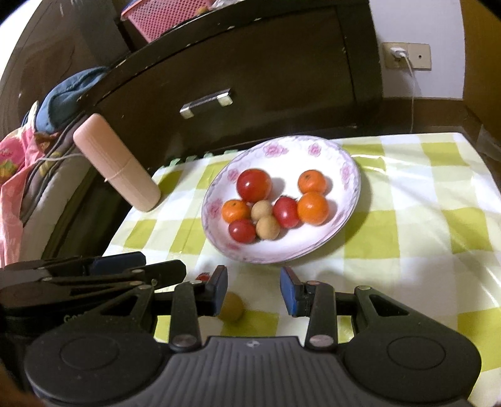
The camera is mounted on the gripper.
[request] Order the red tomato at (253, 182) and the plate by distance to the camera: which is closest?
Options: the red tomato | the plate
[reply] the red tomato
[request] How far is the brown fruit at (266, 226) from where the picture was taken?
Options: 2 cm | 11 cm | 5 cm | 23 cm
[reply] 23 cm
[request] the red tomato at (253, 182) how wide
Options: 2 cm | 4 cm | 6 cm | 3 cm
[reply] 4 cm
